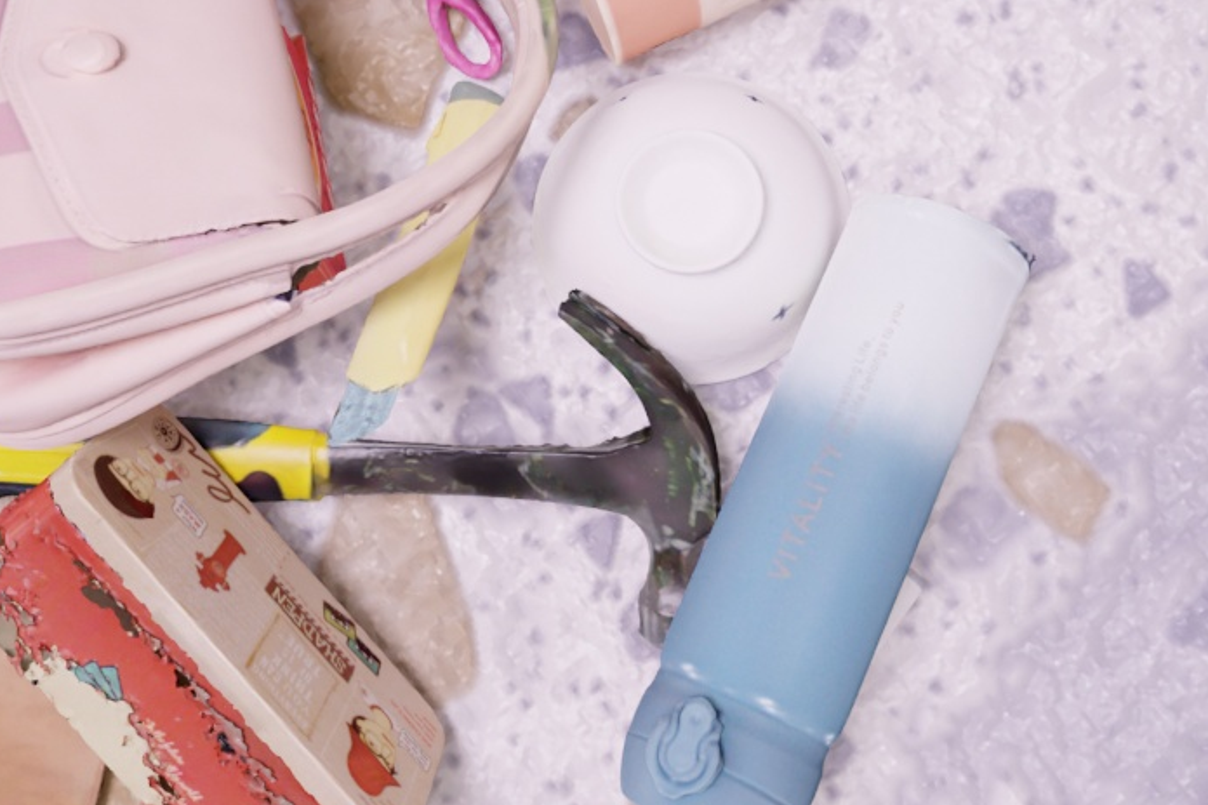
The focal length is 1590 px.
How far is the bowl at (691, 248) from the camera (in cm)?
56.8
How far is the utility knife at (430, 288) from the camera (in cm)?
56.3
